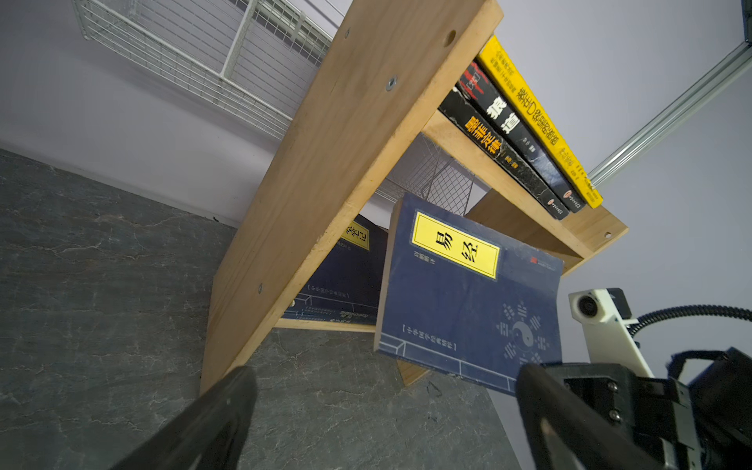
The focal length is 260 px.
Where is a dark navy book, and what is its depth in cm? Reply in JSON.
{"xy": [468, 320], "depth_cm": 22.4}
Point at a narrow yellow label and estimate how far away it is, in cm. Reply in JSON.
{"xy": [437, 237], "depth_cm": 24.1}
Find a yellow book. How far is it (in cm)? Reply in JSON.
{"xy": [507, 79], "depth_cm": 15.5}
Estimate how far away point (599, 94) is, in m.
0.60
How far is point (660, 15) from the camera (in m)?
0.52
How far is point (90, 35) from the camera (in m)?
0.27
